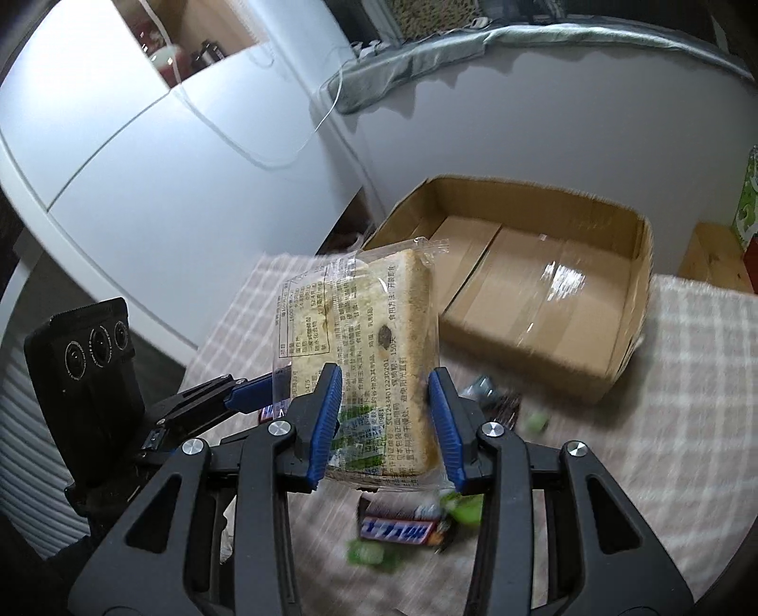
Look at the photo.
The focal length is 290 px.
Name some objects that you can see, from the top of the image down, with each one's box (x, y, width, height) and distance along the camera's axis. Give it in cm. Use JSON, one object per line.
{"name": "white cabinet", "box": [50, 50, 311, 295], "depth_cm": 40.6}
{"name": "cardboard box", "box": [364, 177, 288, 224], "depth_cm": 24.3}
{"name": "green wrapped candy", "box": [525, 411, 24, 23], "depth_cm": 18.2}
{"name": "green wrapped candy", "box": [441, 492, 42, 35], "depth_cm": 15.5}

